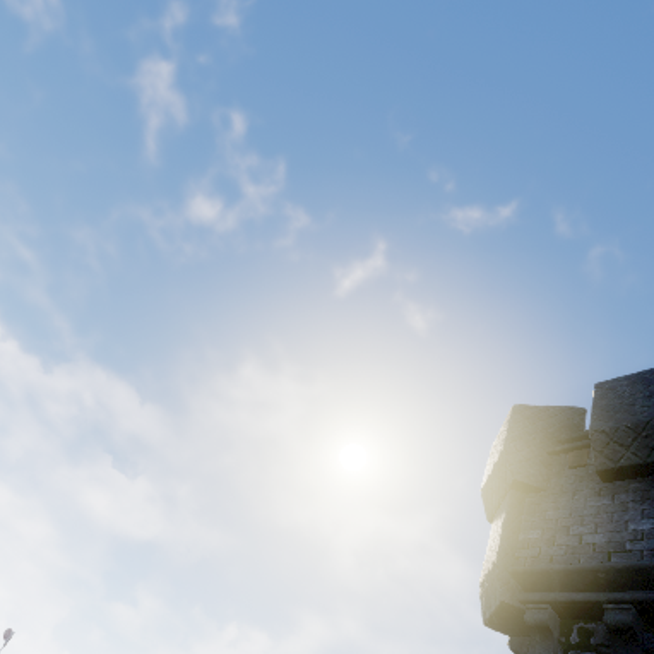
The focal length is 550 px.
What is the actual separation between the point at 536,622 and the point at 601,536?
1.49m

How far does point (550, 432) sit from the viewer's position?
33.1 feet

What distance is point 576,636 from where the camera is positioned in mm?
7260

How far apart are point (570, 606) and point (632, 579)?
84 centimetres

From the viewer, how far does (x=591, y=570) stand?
7.39 metres

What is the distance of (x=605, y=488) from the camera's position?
845 centimetres

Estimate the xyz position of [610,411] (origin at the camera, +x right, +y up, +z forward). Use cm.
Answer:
(427, -144, 899)

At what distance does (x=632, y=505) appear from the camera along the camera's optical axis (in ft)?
26.1

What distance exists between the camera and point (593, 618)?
7.30 meters

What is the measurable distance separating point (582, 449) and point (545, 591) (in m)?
2.56

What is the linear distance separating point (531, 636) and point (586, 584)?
1027 millimetres

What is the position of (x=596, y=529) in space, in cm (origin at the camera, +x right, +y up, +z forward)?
(373, -296, 793)

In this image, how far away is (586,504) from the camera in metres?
8.40

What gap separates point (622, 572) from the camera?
7170mm

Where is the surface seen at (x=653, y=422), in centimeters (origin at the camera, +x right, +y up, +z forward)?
(456, -149, 838)

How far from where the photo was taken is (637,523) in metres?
7.67
